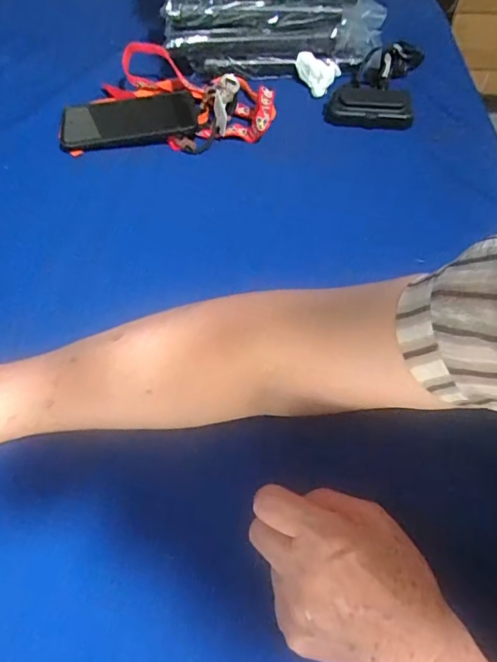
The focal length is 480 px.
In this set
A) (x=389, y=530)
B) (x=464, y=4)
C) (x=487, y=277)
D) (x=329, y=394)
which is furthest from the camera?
(x=464, y=4)

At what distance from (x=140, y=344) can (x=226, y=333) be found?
66 millimetres

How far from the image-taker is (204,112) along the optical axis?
63.2cm

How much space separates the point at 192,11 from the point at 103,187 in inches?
11.04

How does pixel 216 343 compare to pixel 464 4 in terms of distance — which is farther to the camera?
pixel 464 4

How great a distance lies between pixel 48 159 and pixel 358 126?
40.4 cm

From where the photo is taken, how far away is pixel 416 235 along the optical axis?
30.83 inches

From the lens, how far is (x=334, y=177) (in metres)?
0.709

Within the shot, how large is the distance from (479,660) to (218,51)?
2.403ft

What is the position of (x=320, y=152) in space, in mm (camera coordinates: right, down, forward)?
(101, -251, 670)

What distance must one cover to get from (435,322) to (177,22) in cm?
60.9

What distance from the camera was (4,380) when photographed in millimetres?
351

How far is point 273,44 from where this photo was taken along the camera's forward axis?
0.696 metres

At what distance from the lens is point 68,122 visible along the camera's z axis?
593 millimetres

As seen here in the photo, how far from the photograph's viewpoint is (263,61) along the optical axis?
701 mm

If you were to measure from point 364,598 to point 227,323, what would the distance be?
0.188m

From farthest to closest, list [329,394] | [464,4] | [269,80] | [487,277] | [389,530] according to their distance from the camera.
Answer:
[464,4] → [269,80] → [329,394] → [389,530] → [487,277]

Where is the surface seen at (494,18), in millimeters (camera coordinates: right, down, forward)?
(1121, -1423, 2175)

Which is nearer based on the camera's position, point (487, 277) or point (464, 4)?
point (487, 277)

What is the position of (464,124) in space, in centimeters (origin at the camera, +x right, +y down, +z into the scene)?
(31.4, -30.1, 69.6)

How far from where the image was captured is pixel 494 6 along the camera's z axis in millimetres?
2146

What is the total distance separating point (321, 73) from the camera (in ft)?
2.282

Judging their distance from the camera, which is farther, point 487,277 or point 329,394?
point 329,394
